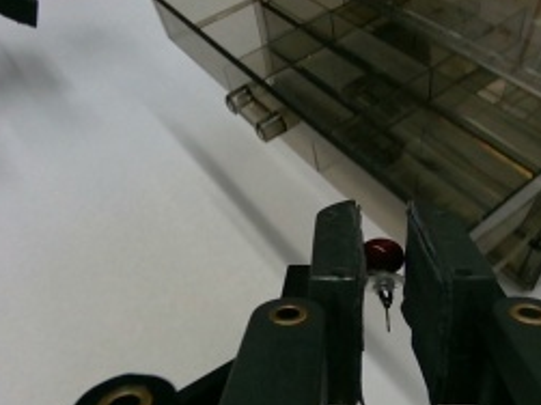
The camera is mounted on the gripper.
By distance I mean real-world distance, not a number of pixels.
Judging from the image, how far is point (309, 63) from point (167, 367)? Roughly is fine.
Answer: roughly 0.19 meters
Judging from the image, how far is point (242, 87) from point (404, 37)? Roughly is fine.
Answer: roughly 0.07 meters
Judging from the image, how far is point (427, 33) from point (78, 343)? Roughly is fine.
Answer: roughly 0.22 meters
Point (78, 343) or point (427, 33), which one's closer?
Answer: point (427, 33)
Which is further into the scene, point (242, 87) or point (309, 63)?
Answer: point (309, 63)
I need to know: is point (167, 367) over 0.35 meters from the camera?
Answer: nope
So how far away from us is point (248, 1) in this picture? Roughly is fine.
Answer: roughly 0.30 meters
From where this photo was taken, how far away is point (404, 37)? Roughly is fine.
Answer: roughly 0.20 meters
